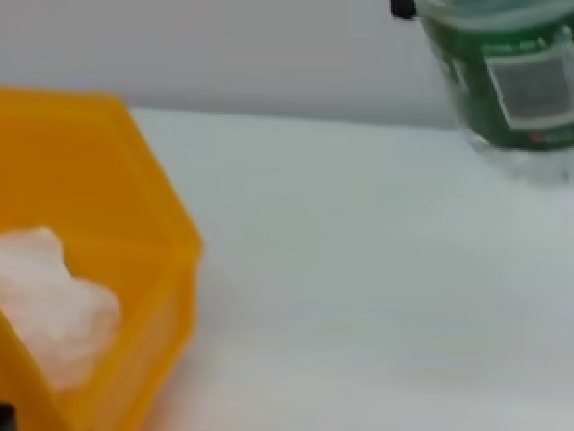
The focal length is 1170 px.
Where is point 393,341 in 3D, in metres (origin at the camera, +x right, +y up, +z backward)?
(0.048, -0.057, -0.545)

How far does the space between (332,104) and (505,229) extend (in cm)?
19.9

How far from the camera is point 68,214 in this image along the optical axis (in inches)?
19.26

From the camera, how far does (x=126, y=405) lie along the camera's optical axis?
1.380 feet

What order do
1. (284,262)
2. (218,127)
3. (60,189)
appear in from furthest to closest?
(218,127) → (284,262) → (60,189)

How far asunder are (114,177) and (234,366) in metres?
0.105

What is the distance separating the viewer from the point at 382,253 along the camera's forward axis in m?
0.625

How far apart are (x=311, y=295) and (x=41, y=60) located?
1.122ft

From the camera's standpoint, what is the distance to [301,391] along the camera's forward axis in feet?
1.666

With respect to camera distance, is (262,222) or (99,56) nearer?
(262,222)

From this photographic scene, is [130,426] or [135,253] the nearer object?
[130,426]

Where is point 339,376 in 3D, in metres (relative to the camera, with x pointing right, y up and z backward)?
(0.023, -0.070, -0.519)

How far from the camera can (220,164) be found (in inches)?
28.78

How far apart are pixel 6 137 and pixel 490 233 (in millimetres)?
283

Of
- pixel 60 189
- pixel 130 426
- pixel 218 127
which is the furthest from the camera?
pixel 218 127

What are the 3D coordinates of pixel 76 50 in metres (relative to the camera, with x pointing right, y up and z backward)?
(-0.150, 0.117, -0.819)

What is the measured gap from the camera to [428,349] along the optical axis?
54.0cm

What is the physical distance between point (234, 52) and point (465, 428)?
1.273 ft

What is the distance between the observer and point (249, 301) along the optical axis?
57.6 cm

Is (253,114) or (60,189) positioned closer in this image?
(60,189)

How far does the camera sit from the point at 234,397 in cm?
50.2

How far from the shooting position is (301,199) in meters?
0.684

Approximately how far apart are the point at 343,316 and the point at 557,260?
12.7cm
